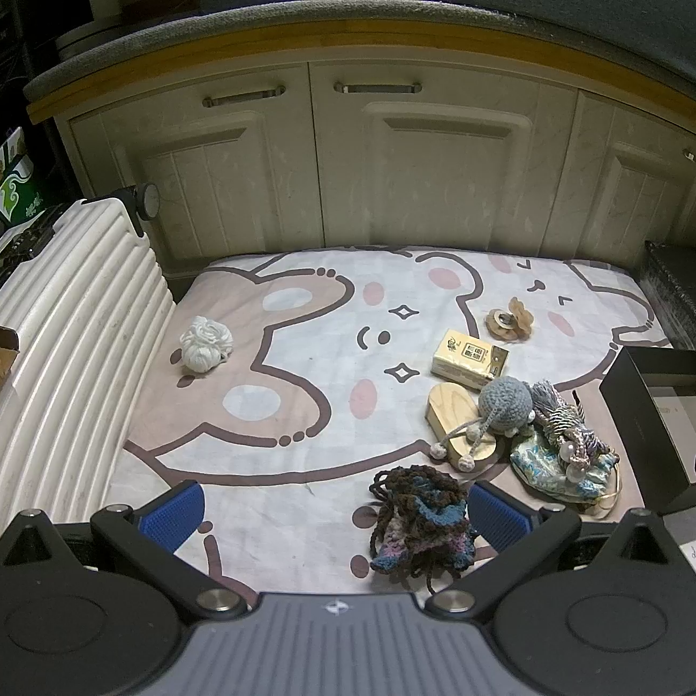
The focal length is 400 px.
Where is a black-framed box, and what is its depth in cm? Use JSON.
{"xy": [671, 402], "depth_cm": 37.9}
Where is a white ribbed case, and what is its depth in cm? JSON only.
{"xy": [88, 310], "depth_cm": 35.1}
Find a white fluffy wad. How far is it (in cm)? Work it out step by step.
Position in the image: (207, 341)
Edges: (189, 368), (220, 323)
Size in pixels = √((220 − 189)² + (368 − 323)²) = 55 px
Actual size ≈ 6.3 cm
Distance from the camera = focal length × actual size ÷ size in pixels = 400 × 6.3 ÷ 55 = 45.8 cm
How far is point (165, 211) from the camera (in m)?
0.527
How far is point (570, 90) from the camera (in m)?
0.336
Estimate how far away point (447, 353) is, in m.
0.408
